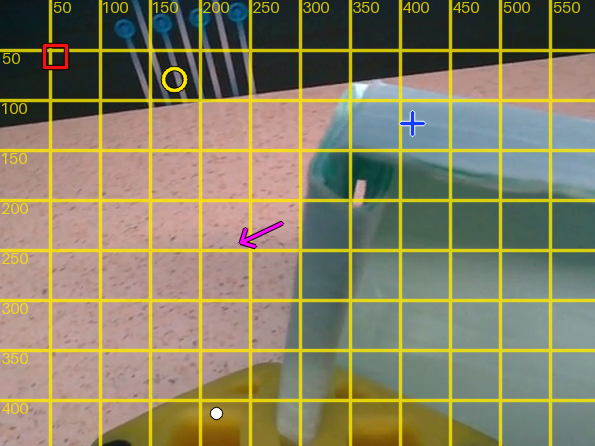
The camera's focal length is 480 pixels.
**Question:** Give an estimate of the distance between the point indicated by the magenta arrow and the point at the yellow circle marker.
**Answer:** About 9.2 inches

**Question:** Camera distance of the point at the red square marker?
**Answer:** About 18.6 inches

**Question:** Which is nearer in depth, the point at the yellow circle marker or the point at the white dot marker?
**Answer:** The point at the white dot marker

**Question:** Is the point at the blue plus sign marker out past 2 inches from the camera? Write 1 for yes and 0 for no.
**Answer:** 1

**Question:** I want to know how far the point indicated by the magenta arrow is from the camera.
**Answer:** About 13.6 inches

